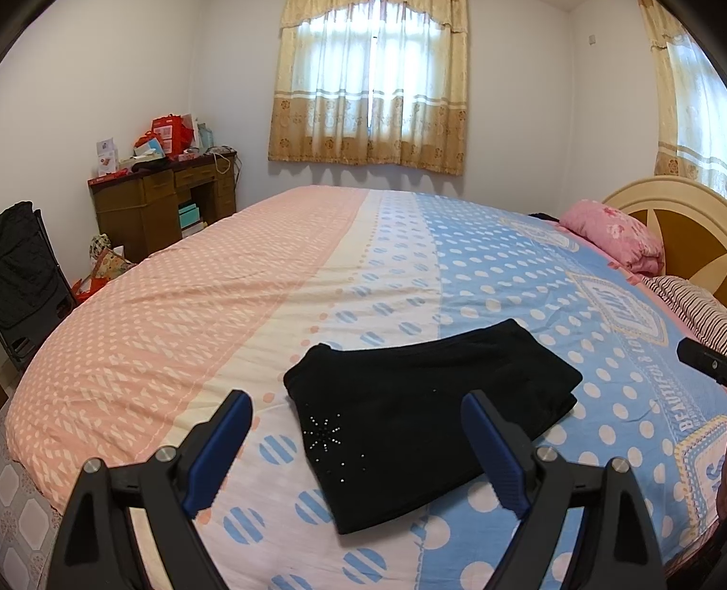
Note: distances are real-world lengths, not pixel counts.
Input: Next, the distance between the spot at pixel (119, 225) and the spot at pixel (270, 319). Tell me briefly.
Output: Roughly 178.9 cm.
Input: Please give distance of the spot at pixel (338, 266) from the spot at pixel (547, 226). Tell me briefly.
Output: I get 119.5 cm.
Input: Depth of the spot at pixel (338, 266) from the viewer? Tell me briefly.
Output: 54.2 cm or so.
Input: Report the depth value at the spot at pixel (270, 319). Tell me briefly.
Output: I'd estimate 37.1 cm.
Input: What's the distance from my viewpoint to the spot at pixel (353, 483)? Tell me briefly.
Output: About 17.6 cm from the camera.
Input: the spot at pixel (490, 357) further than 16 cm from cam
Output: yes
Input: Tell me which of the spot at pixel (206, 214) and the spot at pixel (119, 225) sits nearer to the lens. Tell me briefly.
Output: Closer: the spot at pixel (119, 225)
